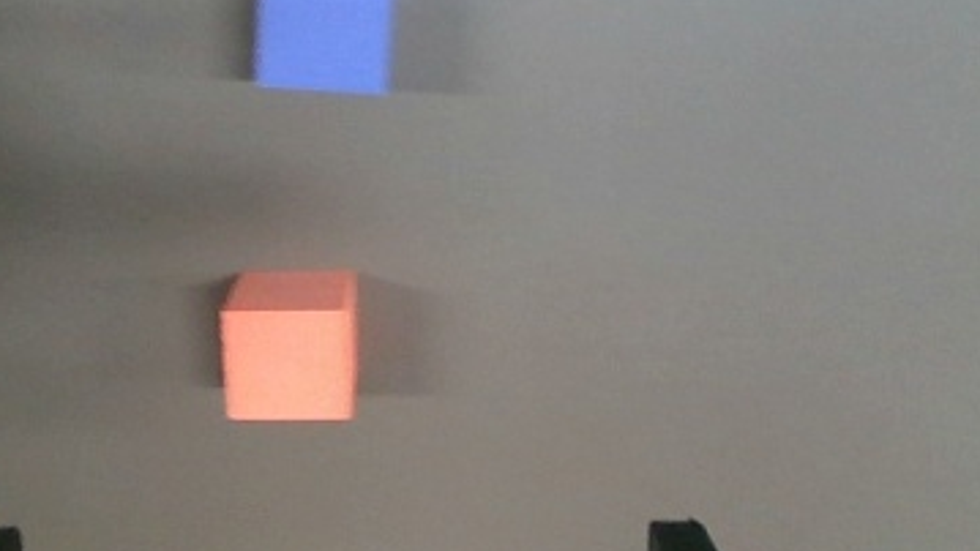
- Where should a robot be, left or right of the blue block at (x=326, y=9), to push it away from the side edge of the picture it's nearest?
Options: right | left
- left
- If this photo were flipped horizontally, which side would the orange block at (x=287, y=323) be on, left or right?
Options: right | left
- right
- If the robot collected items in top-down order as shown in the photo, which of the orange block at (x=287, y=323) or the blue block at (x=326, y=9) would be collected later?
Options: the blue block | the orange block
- the orange block
